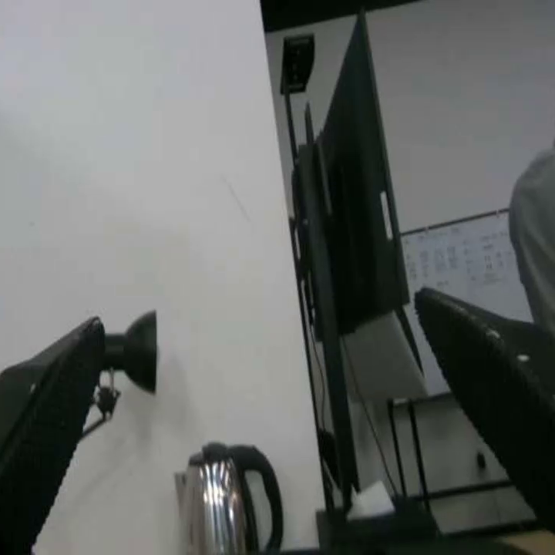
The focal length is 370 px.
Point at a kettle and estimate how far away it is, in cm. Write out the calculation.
Position in the image: (217, 511)
Endpoints: (182, 499), (280, 496)
Size in pixels = √((280 − 182)² + (499 − 496)²) = 98 px
Actual size ≈ 19.6 cm
Distance = focal length × actual size / size in pixels = 370 × 19.6 / 98 = 74.0 cm
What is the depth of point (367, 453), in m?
2.80
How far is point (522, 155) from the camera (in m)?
2.80
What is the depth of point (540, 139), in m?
2.81
